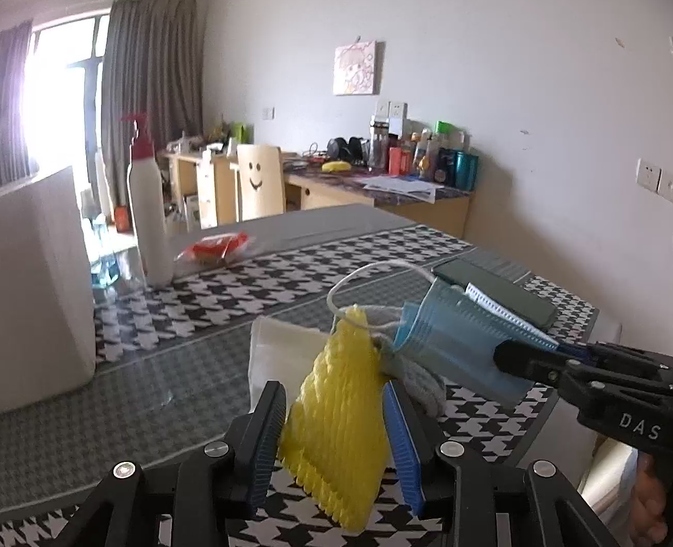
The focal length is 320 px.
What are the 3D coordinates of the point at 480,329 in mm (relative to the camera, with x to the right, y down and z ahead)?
(79, 29, 159)

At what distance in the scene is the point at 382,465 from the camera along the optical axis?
0.124 metres

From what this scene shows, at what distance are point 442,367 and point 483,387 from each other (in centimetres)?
2.8

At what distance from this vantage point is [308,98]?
68.56 inches

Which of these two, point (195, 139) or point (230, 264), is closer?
point (230, 264)

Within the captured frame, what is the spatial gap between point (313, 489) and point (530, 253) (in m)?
1.190

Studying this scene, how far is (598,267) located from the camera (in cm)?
82.2

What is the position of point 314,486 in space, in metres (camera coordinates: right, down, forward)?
(-0.008, 0.082, 0.102)

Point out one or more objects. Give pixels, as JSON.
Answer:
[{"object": "yellow foam net", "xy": [335, 428]}]

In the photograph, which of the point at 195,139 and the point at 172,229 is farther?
the point at 195,139

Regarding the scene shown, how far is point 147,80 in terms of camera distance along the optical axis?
2582 mm

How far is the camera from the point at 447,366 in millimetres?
164

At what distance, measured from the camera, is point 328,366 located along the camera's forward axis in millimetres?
136

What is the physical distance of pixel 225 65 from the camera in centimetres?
246.7

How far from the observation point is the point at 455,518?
0.047 m

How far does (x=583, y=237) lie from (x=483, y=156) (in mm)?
481

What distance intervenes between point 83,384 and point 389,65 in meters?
1.585
